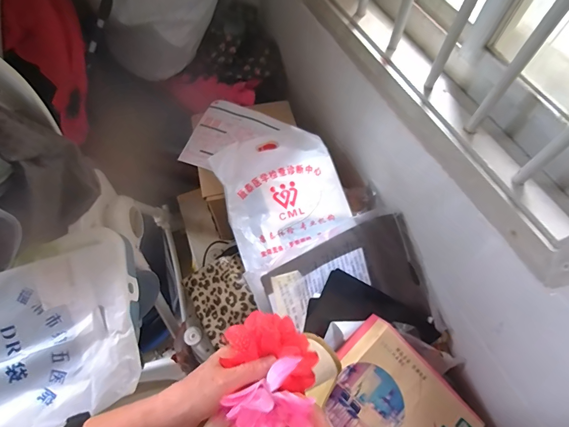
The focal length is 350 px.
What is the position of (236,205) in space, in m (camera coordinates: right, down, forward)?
(-0.126, -0.021, 0.912)

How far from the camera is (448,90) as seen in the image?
2.396ft

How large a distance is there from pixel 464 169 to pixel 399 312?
1.494ft

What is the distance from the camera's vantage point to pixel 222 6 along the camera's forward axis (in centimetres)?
113.2

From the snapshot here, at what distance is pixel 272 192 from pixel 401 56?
0.443 meters

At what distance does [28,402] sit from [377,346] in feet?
2.326

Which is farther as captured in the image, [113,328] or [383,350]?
[383,350]

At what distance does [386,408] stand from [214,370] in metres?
0.672

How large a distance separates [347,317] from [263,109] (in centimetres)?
68.0

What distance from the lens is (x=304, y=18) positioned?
1.113m

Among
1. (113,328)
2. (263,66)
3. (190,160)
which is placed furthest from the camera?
(263,66)

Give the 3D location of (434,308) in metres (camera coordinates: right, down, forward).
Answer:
(0.406, 0.256, 0.940)

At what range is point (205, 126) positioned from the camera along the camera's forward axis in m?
1.054

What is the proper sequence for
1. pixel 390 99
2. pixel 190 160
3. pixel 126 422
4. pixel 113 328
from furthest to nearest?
pixel 190 160
pixel 390 99
pixel 113 328
pixel 126 422

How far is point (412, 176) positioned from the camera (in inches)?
39.60

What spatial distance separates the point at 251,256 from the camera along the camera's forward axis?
2.898 ft

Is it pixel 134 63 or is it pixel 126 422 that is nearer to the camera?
pixel 126 422

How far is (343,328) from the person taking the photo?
0.914 m

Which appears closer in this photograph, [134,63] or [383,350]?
[383,350]

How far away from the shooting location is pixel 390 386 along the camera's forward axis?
0.867 m

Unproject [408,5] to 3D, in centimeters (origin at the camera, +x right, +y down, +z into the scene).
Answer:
(24.6, -41.3, 69.0)

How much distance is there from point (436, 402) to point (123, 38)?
1.309 meters

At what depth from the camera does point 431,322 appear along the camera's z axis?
3.080ft
